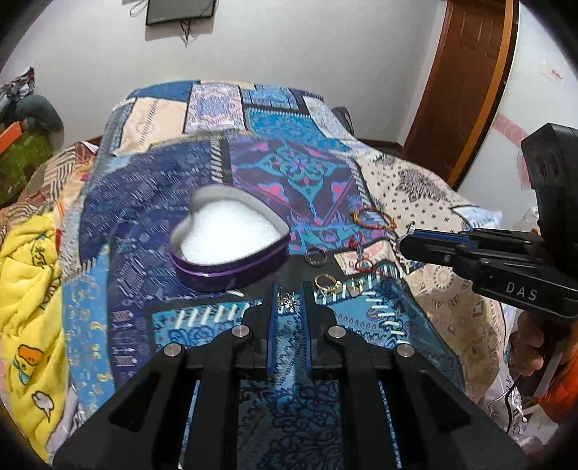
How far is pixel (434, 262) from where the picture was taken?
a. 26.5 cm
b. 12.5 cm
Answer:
b.
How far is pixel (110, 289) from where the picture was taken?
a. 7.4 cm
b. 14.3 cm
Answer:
b.
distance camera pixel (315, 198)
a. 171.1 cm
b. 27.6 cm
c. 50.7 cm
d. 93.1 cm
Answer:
b.
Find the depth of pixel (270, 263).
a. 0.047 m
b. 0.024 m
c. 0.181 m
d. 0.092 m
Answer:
c.
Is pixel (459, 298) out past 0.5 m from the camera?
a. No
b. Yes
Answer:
a.
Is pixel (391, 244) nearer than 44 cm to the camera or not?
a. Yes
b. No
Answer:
a.
